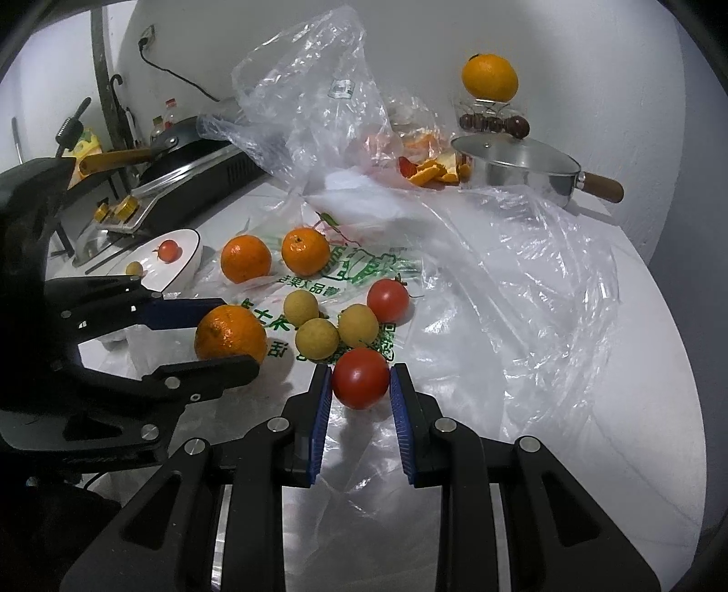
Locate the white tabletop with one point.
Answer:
[614,410]

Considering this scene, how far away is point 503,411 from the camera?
0.12 meters

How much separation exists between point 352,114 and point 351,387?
33.0 centimetres

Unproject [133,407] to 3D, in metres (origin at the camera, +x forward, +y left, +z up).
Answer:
(0.078, 0.091, -0.044)

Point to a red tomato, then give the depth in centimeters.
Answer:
[361, 378], 11.2 centimeters

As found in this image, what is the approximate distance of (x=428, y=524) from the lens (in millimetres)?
93

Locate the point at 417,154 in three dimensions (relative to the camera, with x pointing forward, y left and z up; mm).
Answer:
(360, -82, 205)

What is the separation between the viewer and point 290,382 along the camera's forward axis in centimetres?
16.2

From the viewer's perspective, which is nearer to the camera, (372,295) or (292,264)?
(372,295)

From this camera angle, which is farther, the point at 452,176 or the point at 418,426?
the point at 452,176

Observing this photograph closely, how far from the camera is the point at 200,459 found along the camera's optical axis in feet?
0.19

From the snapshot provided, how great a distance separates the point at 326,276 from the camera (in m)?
0.23

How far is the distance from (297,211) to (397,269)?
96 millimetres

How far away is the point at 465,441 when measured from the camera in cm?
6.8

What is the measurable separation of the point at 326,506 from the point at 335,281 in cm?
16.7

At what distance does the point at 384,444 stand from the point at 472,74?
498 mm

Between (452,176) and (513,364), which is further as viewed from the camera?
(452,176)

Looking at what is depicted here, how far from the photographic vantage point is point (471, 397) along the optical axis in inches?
5.25

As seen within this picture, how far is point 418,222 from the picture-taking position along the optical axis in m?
0.19
